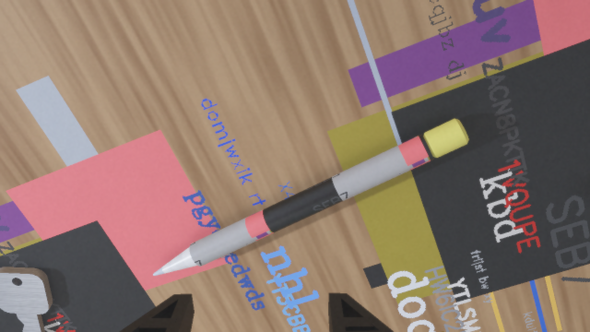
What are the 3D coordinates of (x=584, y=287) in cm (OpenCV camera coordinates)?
(11.4, 4.8, 19.7)

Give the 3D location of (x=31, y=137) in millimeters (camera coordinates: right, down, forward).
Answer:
(-91, -10, 172)

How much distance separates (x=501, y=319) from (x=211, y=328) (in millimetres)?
120

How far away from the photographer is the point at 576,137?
0.169 meters

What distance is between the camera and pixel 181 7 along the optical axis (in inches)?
5.99

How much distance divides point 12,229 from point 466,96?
172 millimetres

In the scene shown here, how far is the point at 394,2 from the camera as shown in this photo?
151mm

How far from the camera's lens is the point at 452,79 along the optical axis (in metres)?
0.161

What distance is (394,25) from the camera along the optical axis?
15.4cm

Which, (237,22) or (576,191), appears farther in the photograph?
(576,191)

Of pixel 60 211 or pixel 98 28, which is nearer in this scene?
pixel 98 28

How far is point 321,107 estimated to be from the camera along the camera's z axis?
0.543ft

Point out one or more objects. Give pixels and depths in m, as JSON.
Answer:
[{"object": "pen", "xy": [323, 195], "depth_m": 0.170}, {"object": "key", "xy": [26, 295], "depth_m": 0.198}]

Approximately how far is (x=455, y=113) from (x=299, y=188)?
5.9 cm

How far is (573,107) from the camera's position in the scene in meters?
0.164

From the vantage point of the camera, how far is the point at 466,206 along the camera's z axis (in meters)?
0.181

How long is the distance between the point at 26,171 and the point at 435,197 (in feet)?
0.482
